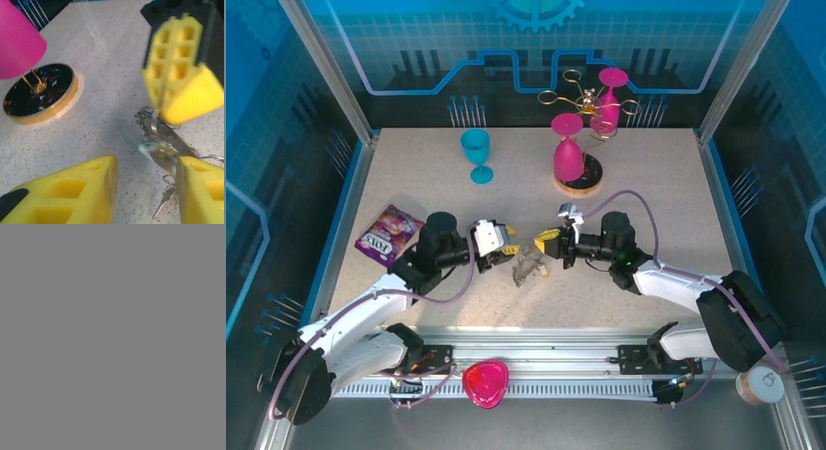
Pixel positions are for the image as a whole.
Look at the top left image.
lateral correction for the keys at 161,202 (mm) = right: 19
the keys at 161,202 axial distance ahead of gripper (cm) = 11.0
